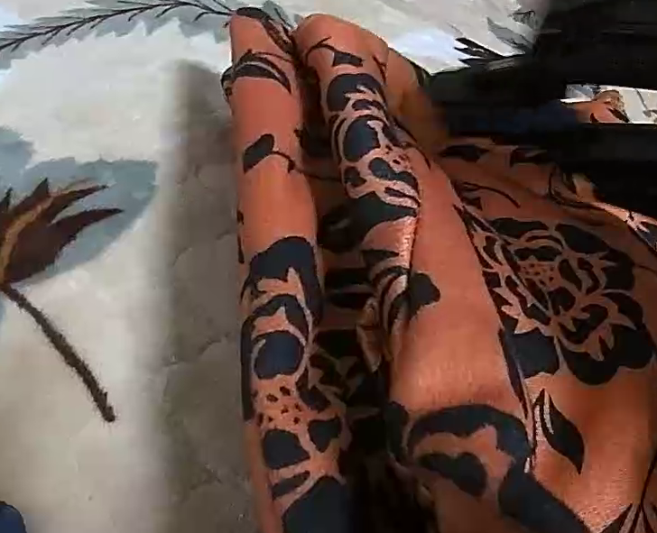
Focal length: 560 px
(1) Point x=374, y=114 further away than point x=127, y=105? Format: JSON
Solution: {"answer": false}
(2) Point x=184, y=485 further away than point x=231, y=144? Format: JSON
Solution: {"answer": false}
(3) Point x=193, y=342 further away than point x=425, y=249? Format: JSON
Solution: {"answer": true}
(4) Can you tell how far point x=116, y=399 is from the camera (inches)? Format: JSON
Solution: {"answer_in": 4.8}
(5) Kindly provide the distance between point x=231, y=144 and point x=116, y=399. Use inches. Format: JSON
Solution: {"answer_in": 4.4}
